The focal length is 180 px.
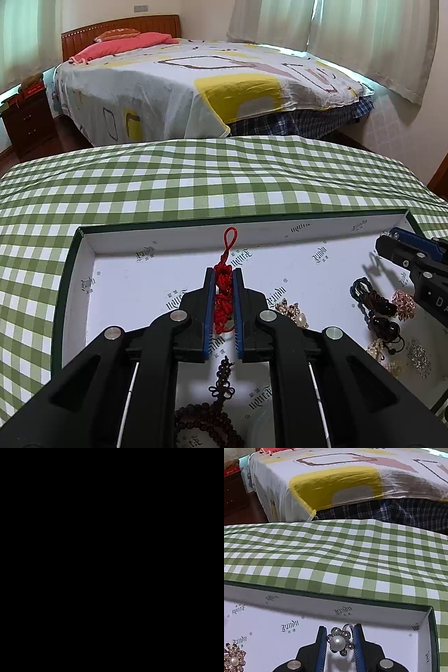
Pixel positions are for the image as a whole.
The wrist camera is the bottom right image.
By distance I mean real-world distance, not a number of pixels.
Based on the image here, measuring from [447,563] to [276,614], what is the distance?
0.261 m

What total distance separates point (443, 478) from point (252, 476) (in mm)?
1532

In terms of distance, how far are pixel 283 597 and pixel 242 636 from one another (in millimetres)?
65

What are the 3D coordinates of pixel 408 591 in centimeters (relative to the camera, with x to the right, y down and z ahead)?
(7.7, 3.1, 17.3)

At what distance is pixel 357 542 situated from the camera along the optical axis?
0.289 meters

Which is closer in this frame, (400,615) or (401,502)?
(400,615)

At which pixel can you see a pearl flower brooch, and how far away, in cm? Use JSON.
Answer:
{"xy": [338, 643], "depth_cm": 10.8}

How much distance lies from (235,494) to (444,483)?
1984mm

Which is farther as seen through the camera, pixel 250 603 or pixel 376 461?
pixel 376 461

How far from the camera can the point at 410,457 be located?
673mm

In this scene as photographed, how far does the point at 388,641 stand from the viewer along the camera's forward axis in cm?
13.9

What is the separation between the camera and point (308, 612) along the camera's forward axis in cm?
16.4

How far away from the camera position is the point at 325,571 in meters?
0.197

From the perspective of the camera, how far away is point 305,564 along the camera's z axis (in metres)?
0.207

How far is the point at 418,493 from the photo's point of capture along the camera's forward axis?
1.520 ft

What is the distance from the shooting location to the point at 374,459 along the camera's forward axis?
0.510 meters

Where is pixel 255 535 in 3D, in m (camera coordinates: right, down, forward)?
(-0.154, -0.050, 0.309)

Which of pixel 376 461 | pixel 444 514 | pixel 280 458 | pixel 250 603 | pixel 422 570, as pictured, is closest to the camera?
pixel 250 603
